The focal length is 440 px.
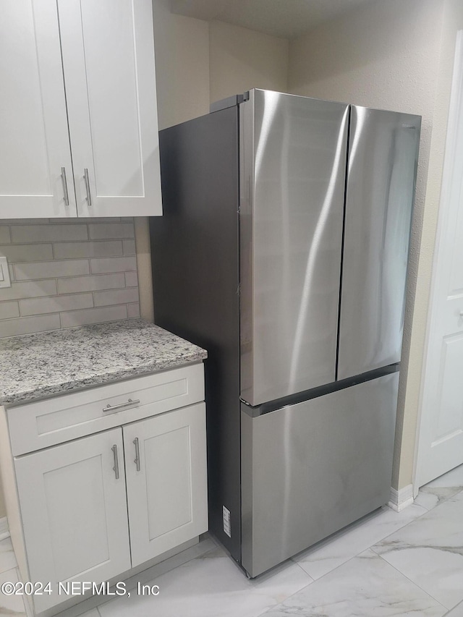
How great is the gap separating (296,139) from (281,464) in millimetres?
1139

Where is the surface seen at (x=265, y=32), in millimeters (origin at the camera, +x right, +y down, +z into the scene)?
(172, -1383, 2207)

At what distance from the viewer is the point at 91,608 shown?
162 centimetres

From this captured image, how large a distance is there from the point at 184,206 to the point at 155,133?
29cm

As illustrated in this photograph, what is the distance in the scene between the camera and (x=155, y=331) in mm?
1890

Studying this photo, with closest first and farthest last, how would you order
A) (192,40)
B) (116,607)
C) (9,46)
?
(9,46)
(116,607)
(192,40)

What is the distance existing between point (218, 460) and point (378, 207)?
3.85ft

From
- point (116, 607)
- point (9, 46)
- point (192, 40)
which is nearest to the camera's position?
point (9, 46)

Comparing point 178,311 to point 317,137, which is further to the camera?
point 178,311

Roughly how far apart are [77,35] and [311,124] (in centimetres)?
80

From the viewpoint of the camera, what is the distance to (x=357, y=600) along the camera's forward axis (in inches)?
64.7

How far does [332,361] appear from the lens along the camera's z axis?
1673mm

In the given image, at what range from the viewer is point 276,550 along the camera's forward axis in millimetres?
1720

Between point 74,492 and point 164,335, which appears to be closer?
point 74,492

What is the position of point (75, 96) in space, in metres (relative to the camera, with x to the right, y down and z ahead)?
(-0.51, -0.70, 1.45)

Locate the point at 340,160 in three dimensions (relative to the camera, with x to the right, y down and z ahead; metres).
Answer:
(0.37, -0.51, 1.51)

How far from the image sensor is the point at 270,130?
134cm

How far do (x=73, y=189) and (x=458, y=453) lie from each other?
2.33m

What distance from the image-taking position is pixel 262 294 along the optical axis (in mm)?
1442

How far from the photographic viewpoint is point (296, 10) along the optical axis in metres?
1.97

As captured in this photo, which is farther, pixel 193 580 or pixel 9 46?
pixel 193 580

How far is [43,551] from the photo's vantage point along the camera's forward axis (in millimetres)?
1417

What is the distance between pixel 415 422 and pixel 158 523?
1.27 metres
